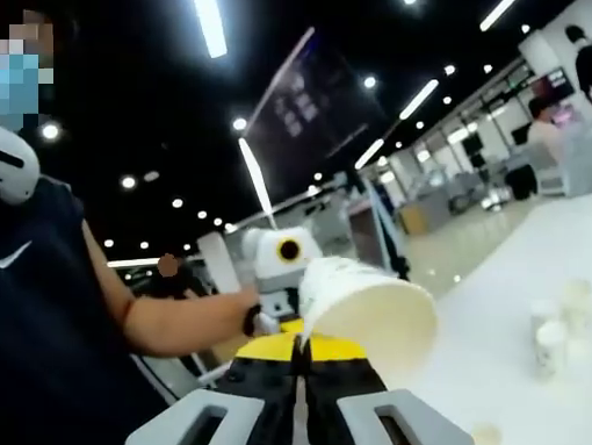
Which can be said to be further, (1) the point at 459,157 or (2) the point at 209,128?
(1) the point at 459,157

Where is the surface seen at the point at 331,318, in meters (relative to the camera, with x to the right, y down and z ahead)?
(0.016, 0.043, 0.104)

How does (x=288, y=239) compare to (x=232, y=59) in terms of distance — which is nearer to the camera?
(x=288, y=239)

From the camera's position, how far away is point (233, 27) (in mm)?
1536

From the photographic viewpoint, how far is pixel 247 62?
80.17 inches

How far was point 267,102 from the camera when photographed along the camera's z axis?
0.796 metres

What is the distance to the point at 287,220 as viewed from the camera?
21.101 ft

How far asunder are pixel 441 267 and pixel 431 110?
155.15 inches

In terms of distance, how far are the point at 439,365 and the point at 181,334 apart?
1.574ft

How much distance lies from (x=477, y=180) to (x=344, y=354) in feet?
18.619

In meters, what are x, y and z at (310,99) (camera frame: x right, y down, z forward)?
(0.042, -0.356, 0.650)

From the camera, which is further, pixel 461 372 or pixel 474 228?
pixel 474 228

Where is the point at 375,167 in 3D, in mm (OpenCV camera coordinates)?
(1964, -1352, 5778)

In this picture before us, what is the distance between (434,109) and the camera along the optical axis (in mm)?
4685

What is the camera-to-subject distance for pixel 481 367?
0.290m

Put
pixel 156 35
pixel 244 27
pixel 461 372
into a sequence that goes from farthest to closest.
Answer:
pixel 244 27, pixel 156 35, pixel 461 372

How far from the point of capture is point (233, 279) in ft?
19.876

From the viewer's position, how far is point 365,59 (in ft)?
8.853

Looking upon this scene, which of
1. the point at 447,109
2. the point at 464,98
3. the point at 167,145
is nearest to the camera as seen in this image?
the point at 167,145

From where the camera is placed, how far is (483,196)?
13.528ft

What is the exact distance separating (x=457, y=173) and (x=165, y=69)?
5540 millimetres

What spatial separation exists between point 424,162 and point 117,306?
6030 millimetres

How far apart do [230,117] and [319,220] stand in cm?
401.0
